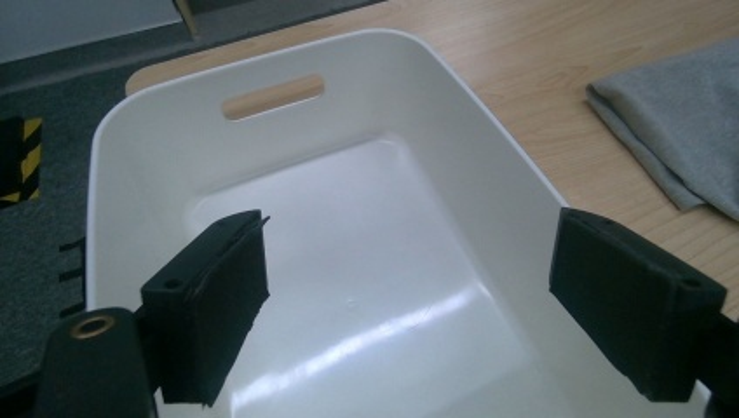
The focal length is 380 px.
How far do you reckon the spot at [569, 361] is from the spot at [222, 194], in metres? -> 0.261
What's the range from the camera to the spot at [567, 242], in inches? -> 3.6
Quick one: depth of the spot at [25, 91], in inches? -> 48.5
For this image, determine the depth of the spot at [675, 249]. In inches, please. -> 10.4
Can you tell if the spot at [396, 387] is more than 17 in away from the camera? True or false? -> False.
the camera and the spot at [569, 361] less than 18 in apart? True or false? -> True.
